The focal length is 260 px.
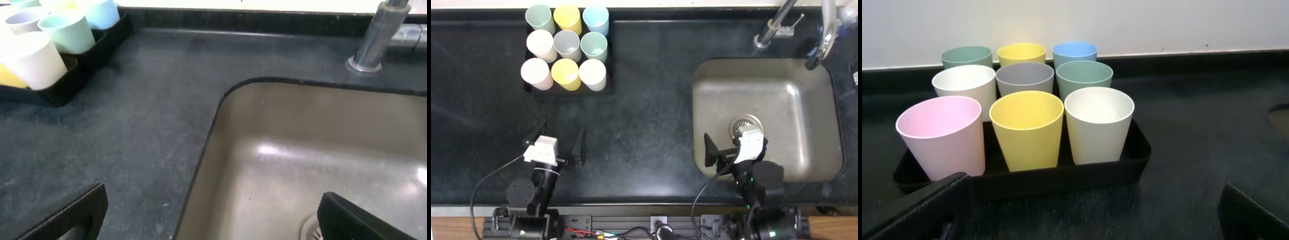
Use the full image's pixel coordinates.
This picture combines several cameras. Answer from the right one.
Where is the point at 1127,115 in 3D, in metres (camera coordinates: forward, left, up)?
(0.250, -0.050, 0.004)

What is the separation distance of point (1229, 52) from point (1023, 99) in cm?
48.9

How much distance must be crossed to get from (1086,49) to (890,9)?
0.322 m

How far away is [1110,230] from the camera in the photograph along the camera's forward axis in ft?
0.814

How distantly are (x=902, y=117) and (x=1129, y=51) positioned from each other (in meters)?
0.404

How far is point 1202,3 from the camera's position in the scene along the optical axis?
48.4cm

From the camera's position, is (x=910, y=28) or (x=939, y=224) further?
(x=910, y=28)

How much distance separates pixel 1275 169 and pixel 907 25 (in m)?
0.581

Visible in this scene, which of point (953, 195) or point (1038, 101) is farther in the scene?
point (1038, 101)

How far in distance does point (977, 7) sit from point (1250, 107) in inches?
19.61

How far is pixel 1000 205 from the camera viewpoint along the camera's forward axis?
0.274 m

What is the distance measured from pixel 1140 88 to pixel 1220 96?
0.494ft

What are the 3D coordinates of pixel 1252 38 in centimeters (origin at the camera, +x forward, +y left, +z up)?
(54.7, -38.6, 17.9)

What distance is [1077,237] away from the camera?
24.3 centimetres

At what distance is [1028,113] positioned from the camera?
0.957 ft

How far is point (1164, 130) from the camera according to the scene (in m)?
0.383

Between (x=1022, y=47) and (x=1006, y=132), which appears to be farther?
(x=1022, y=47)

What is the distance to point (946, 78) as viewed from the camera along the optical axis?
1.148ft

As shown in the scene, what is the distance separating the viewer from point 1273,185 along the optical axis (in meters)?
0.296

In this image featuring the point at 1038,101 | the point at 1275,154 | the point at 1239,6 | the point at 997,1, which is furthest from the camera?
the point at 1239,6

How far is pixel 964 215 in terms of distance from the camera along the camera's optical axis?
10.0 cm

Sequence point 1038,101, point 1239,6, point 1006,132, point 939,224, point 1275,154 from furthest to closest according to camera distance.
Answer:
point 1239,6, point 1275,154, point 1038,101, point 1006,132, point 939,224

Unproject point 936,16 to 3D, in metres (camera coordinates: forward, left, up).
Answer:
(0.423, 0.226, 0.170)
